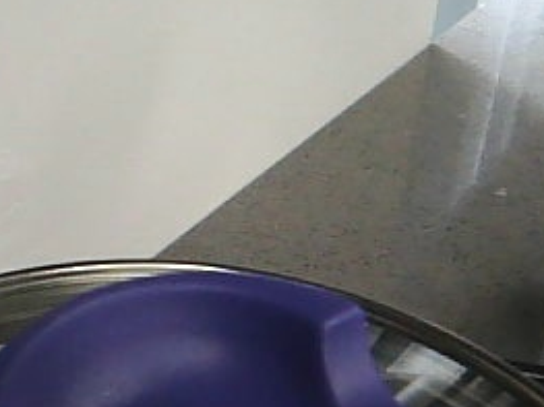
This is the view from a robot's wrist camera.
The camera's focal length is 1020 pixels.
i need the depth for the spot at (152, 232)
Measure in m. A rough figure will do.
0.55 m.
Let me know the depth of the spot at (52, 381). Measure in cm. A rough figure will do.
12 cm.
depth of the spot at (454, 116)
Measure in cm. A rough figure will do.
73 cm.
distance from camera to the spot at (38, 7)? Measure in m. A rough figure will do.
0.40 m.
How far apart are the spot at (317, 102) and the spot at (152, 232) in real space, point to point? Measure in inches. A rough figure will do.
7 in.
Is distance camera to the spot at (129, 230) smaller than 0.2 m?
No.
